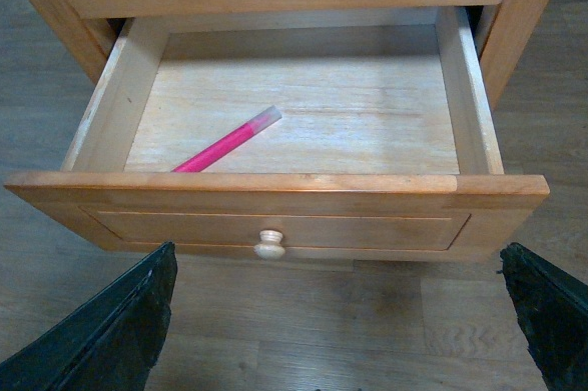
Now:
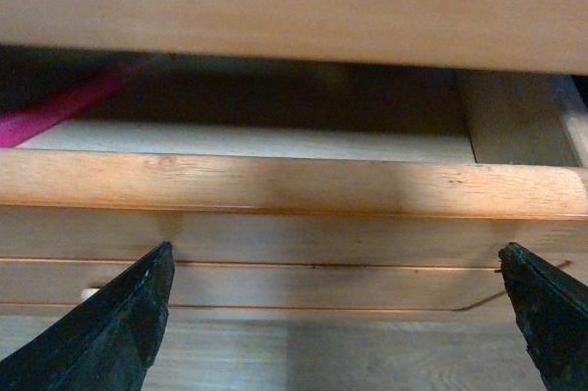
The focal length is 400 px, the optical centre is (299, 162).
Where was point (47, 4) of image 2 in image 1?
out of view
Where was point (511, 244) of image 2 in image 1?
on the gripper
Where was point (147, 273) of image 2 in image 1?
on the gripper
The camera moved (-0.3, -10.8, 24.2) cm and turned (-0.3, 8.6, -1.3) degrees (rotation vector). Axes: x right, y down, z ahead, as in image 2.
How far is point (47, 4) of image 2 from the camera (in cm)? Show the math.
Match in image 1: out of view, so can't triangulate
Depth ~ 8.8 cm
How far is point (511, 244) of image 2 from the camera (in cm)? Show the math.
Match in image 1: it moves with the camera, so can't triangulate
Depth ~ 9.2 cm
